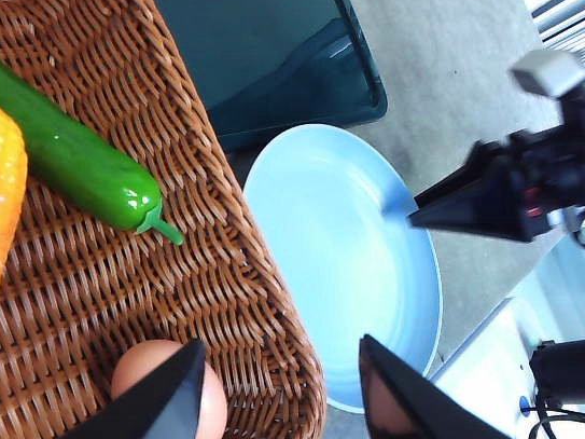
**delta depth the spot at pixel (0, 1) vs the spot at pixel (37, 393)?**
4 centimeters.

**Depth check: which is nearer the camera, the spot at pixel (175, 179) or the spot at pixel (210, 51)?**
The spot at pixel (175, 179).

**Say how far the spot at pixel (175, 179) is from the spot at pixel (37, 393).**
11 centimeters.

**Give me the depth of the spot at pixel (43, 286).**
22 centimeters.

